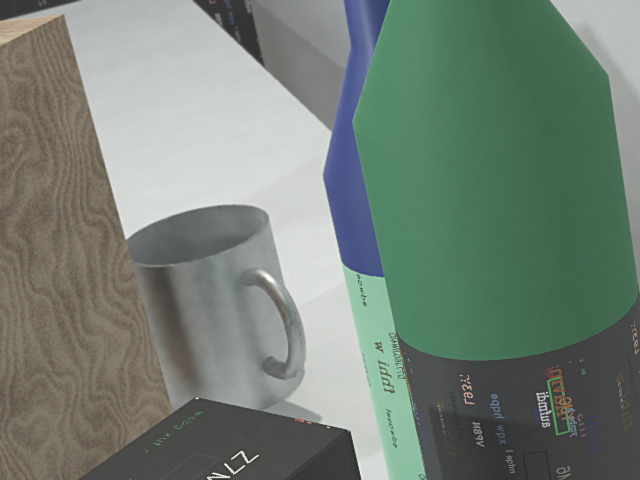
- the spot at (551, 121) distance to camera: 47 centimetres
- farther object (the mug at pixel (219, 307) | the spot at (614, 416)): The mug at pixel (219, 307)
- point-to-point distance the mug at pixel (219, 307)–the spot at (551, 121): 37 centimetres
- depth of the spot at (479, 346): 50 centimetres
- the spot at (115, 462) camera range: 46 centimetres
